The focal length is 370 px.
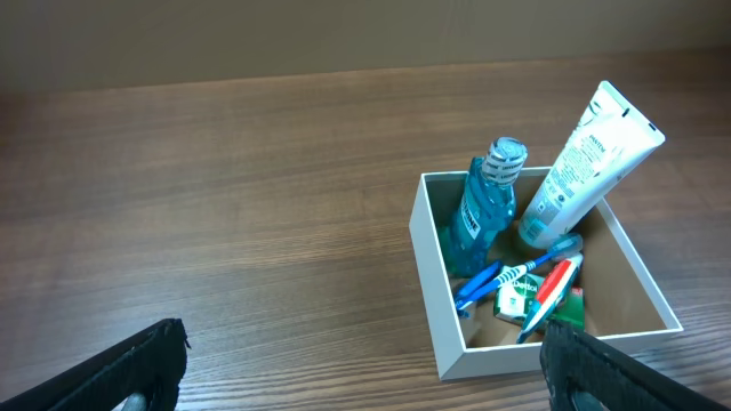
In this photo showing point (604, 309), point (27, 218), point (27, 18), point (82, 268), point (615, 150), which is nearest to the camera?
point (615, 150)

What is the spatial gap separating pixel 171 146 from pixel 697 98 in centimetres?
88.6

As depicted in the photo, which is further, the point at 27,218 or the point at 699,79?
the point at 699,79

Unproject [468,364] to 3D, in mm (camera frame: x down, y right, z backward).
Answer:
(137, 89, -320)

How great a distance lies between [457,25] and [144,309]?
623 millimetres

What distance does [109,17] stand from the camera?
1.754ft

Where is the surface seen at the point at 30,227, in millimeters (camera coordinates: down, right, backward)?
(26, -419, -458)

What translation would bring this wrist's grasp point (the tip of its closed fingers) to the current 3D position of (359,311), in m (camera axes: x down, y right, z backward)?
(0.081, -0.006, -0.310)

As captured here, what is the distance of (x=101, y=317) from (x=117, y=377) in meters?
0.41

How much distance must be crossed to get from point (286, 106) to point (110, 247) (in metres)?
0.32

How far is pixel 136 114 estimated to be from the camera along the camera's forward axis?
58.8 centimetres

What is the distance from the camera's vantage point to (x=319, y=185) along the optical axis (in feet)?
1.67

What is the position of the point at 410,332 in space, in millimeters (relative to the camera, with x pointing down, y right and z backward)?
(134, 47, -392)

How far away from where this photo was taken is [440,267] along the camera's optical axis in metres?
0.33

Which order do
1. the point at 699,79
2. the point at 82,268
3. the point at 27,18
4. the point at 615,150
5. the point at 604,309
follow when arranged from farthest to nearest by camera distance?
the point at 699,79, the point at 27,18, the point at 82,268, the point at 604,309, the point at 615,150

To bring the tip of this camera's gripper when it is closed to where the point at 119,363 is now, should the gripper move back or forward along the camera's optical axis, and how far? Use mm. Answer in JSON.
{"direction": "back", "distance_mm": 25}

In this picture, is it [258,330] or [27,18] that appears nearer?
[258,330]

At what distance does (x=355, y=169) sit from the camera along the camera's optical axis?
1.731 feet

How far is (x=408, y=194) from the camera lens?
0.50 meters

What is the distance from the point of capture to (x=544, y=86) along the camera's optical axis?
658mm

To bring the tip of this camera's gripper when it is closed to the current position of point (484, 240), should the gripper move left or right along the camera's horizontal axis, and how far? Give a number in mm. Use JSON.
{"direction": "right", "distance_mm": 120}

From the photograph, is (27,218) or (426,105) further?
(426,105)

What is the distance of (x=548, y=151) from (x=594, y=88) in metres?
0.21

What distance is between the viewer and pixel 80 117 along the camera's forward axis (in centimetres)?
58.1

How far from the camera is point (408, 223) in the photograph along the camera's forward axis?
1.559 ft

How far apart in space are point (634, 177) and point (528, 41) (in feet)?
1.02

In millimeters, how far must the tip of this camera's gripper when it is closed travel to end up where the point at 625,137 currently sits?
309
